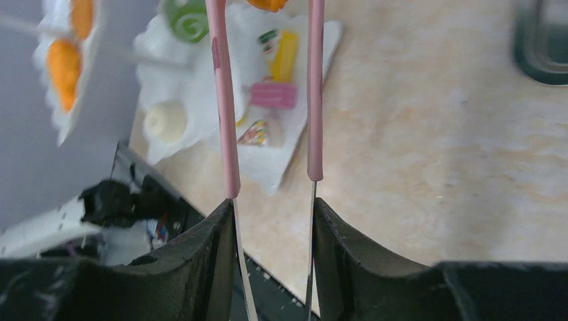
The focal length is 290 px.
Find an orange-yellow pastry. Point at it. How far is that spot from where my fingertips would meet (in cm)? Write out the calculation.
Where the fingertips would meet: at (276, 202), depth ~ 14.9 cm
Orange-yellow pastry: at (63, 53), depth ~ 25.6 cm
Ahead = object depth - fingertip depth = 25.6 - 14.9 = 10.7 cm
Right of the fingertips ~ -19.3 cm
Down from the fingertips ~ -11.8 cm
Distance = sqrt(ahead**2 + right**2 + down**2) = sqrt(10.7**2 + (-19.3)**2 + (-11.8)**2) = 25.0 cm
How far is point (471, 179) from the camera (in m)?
0.278
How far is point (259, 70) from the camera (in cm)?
42.2
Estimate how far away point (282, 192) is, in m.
0.429
